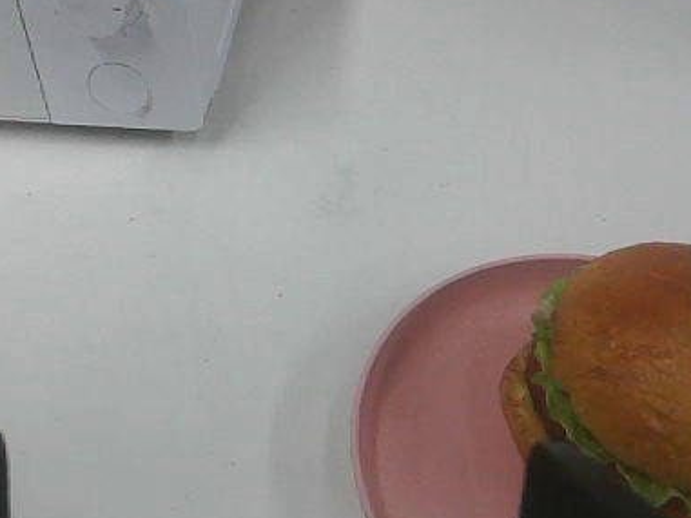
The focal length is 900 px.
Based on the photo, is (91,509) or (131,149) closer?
(91,509)

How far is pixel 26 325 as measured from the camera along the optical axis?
0.447 metres

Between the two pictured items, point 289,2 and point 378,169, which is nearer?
point 378,169

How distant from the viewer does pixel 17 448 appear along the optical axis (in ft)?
1.310

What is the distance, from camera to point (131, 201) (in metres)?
0.510

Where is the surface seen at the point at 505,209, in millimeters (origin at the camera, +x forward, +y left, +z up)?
(511, -88, 28)

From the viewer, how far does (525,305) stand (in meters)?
0.451

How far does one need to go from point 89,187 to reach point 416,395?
0.758ft

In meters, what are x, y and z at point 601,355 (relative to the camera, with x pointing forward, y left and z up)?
(0.346, -0.094, -0.036)

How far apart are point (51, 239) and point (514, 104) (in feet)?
0.960

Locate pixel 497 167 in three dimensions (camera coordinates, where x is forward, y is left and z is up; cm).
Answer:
(53.6, -8.8, 5.3)

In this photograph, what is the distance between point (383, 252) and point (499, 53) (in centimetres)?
19.9

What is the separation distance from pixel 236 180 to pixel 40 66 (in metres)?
0.127

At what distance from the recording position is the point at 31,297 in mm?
459

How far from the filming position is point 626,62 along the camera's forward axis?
0.606 meters

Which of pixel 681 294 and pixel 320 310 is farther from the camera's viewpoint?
pixel 320 310

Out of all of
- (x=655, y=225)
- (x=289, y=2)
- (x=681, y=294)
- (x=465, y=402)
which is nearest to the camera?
(x=681, y=294)

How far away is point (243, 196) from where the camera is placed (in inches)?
20.28

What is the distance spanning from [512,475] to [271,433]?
0.106 meters

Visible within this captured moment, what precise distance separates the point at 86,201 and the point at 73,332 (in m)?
0.096

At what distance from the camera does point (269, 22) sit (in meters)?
0.632

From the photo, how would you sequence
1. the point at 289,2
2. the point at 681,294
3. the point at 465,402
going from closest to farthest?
the point at 681,294
the point at 465,402
the point at 289,2

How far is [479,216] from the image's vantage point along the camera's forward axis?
507mm
